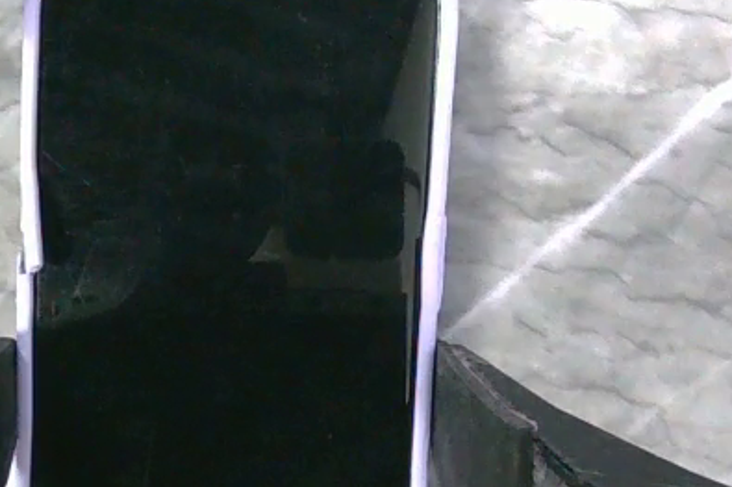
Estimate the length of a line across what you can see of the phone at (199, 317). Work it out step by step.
Real span ≈ 7.4 cm
Endpoints: (18, 313), (438, 323)
Span in pixels = √((438 - 18)² + (323 - 313)²) = 420 px
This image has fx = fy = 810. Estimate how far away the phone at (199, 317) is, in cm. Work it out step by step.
Depth = focal length × real span / span in pixels = 810 × 7.4 / 420 = 14.3 cm
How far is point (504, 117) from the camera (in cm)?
15.0
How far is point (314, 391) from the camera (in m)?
0.141
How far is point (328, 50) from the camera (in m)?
0.135
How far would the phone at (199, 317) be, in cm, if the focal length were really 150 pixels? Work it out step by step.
Depth = focal length × real span / span in pixels = 150 × 7.4 / 420 = 2.6 cm
